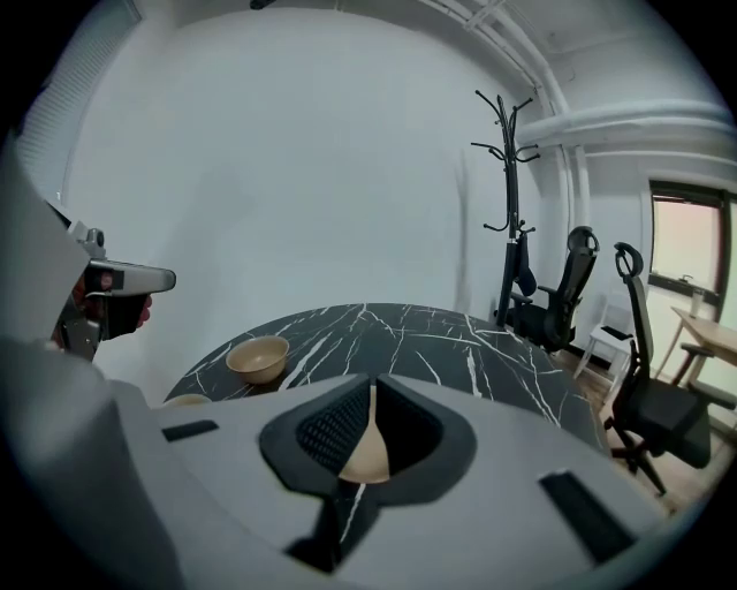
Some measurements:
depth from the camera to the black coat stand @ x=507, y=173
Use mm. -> Around 588 mm
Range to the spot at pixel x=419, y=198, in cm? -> Around 81.8 cm
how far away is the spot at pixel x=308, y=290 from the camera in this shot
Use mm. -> Around 741 mm
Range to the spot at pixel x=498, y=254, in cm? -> Around 109.3 cm
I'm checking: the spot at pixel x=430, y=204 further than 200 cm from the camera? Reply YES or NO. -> NO
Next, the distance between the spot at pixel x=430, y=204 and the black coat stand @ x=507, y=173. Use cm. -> Around 41.5 cm
